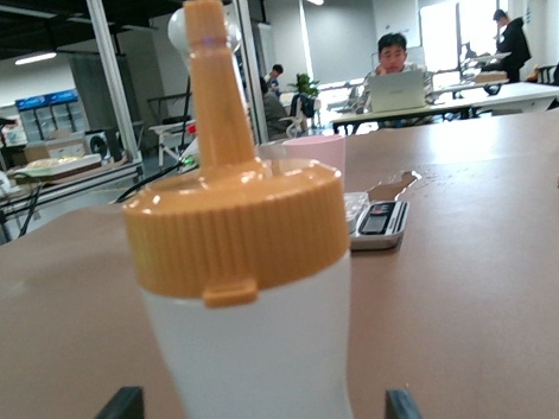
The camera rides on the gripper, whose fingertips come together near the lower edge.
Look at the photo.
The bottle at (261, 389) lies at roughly 0.113 m from the camera.
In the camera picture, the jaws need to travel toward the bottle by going up.
